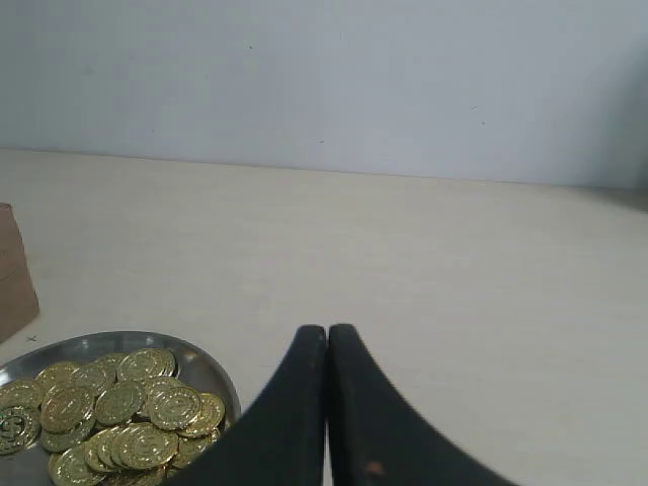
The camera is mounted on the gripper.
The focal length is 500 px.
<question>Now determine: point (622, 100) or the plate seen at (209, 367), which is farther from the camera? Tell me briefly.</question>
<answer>Comparing point (622, 100) with the plate seen at (209, 367), the object at greater depth is point (622, 100).</answer>
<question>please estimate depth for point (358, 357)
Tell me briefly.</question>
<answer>Seen from the camera, point (358, 357) lies at a depth of 0.098m.</answer>
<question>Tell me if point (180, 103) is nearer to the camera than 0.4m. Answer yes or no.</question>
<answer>no</answer>
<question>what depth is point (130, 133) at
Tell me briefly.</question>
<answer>The camera is separated from point (130, 133) by 0.764m.</answer>
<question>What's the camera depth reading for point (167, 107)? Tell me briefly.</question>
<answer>Seen from the camera, point (167, 107) lies at a depth of 0.733m.</answer>
